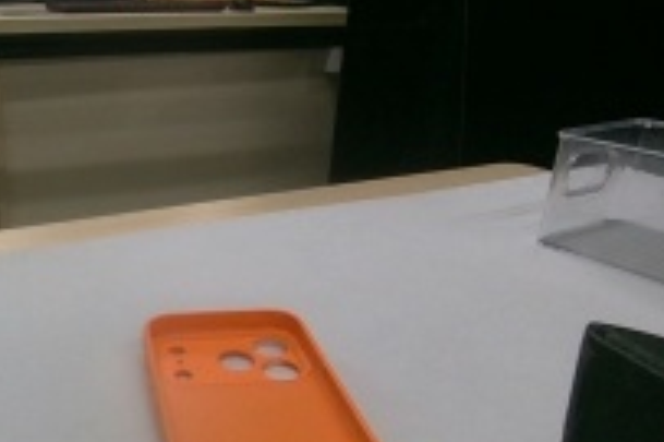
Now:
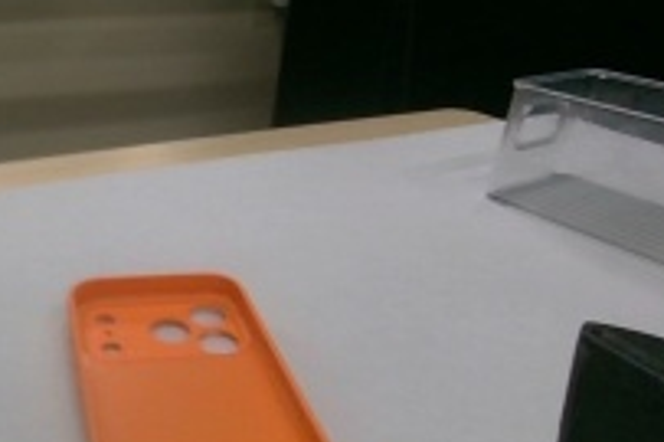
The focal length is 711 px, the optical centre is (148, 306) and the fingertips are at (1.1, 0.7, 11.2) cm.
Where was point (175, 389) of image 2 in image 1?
[242, 409]
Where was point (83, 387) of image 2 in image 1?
[159, 407]
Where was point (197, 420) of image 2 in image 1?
[263, 435]
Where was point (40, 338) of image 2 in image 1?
[117, 367]
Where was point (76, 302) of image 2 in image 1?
[151, 336]
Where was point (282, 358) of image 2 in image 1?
[341, 383]
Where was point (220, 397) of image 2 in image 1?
[284, 416]
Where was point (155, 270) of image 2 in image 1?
[221, 309]
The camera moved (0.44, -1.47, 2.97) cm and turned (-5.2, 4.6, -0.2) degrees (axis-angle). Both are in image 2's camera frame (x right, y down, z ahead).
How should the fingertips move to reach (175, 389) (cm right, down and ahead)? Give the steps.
In image 1: (242, 409)
Lens distortion: small
Corrected for the turn = (242, 409) rotated by (5.2, -4.6, 0.2) degrees = (184, 343)
Parallax in y = 343 - 389 = -46 px
Pixels from centre = 343 - 306 = 37 px
Depth = (focal length * move down - pixels from centre * move ahead) / parallax = (711 * (-1.47) - 37 * 2.97) / (-46) = (-1045.17 - 109.89) / (-46) = -1155.06 / (-46) = 25.1 cm
Right of the camera = (x - centre x) * depth / focal length = (175 - 148) * 25.1 / 711 = 1.0 cm
Down from the camera = (y - centre y) * depth / focal length = (389 - 306) * 25.1 / 711 = 2.9 cm
Offset = (right, down, depth) - fingertips = (1.0, 2.9, 25.1) - (1.1, 0.7, 11.2) = (-0.1, 2.2, 13.9) cm
Between the fingers? no
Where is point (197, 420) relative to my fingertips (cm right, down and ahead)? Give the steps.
In image 1: (263, 435)
Lens distortion: small
Corrected for the turn = (263, 435) rotated by (5.2, -4.6, 0.2) degrees = (204, 369)
Parallax in y = 369 - 420 = -51 px
Pixels from centre = 369 - 306 = 63 px
Depth = (focal length * move down - pixels from centre * move ahead) / parallax = (711 * (-1.47) - 63 * 2.97) / (-51) = (-1045.17 - 187.11) / (-51) = -1232.28 / (-51) = 24.2 cm
Right of the camera = (x - centre x) * depth / focal length = (197 - 148) * 24.2 / 711 = 1.7 cm
Down from the camera = (y - centre y) * depth / focal length = (420 - 306) * 24.2 / 711 = 3.9 cm
Offset = (right, down, depth) - fingertips = (1.7, 3.9, 24.2) - (1.1, 0.7, 11.2) = (0.6, 3.2, 13.0) cm
Between the fingers? no
